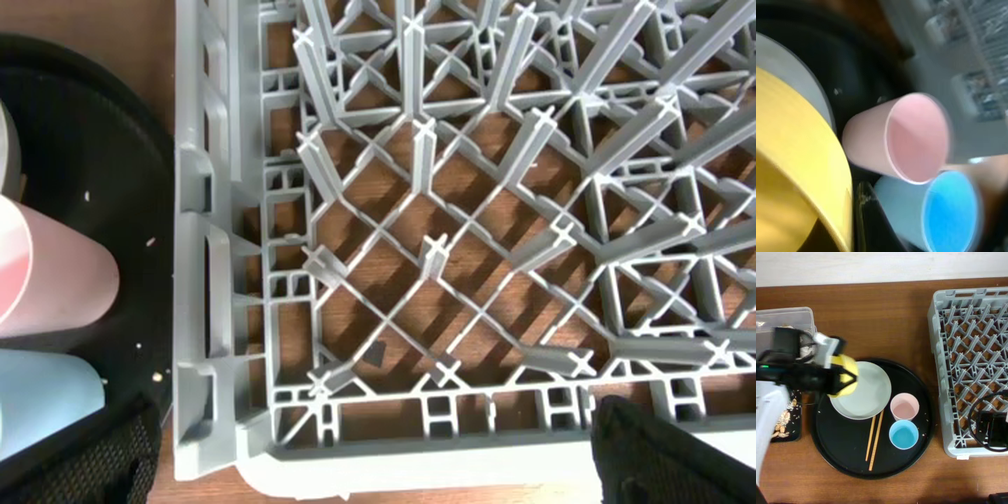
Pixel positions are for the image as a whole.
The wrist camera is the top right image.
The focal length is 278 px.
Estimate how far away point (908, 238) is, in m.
0.254
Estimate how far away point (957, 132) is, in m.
0.352
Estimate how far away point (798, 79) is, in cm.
24.8
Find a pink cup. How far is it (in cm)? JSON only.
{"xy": [910, 137], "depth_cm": 27.2}
